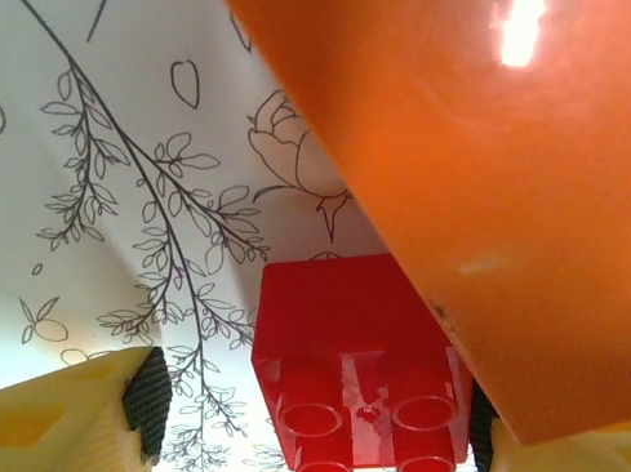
1. Quick one: gripper-relative move to the red lego near x=360, y=363, all three components?
Head 0.2 inches to the right, 0.7 inches up and 0.6 inches back.
